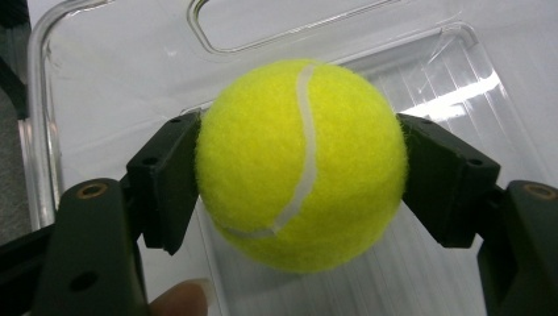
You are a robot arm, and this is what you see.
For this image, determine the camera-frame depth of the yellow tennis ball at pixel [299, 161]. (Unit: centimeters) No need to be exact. 8 centimeters
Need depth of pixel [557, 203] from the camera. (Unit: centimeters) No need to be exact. 7 centimeters
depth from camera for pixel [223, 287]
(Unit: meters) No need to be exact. 0.12 meters
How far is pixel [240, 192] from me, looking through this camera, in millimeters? 83 millimeters
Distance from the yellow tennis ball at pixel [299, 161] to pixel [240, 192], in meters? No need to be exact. 0.02 meters
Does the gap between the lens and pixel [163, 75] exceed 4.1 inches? yes
